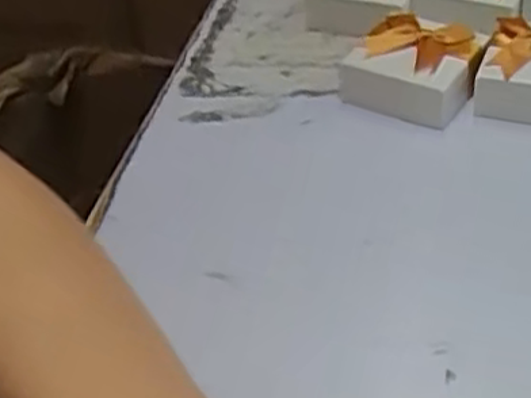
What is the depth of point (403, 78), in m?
0.49
